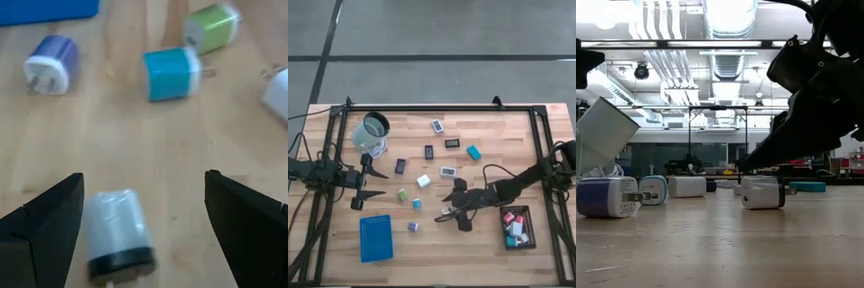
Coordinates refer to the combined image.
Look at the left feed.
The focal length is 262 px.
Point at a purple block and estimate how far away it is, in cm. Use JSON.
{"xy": [50, 65], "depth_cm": 17.7}
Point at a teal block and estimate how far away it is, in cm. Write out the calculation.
Position in the image: (171, 72)
Edges: (146, 77), (201, 71)
Apparent size = sqrt((201 - 146)^2 + (77 - 71)^2) = 55 px
True size: about 3.7 cm
Depth = focal length * true size / apparent size = 262 * 3.7 / 55 = 17.6 cm
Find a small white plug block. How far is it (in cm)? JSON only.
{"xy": [119, 232], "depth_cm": 11.1}
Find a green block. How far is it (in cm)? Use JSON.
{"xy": [210, 26], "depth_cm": 20.2}
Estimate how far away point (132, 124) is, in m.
0.181
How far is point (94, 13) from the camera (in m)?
0.259
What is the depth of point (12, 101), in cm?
19.8
